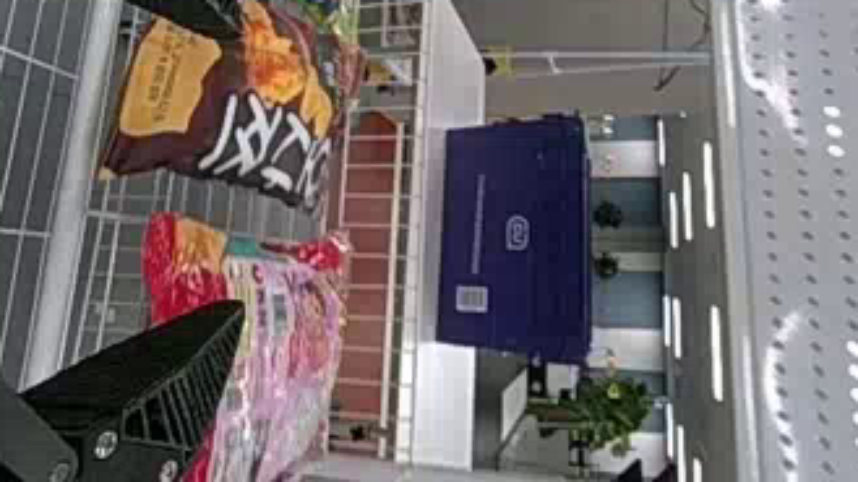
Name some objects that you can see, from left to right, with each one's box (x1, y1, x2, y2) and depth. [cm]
1. colorful snack bag: [143, 214, 349, 482]; 32.6 cm
2. blue plastic crate: [438, 117, 592, 362]; 123.6 cm
3. green potted plant: [529, 373, 655, 456]; 794.0 cm

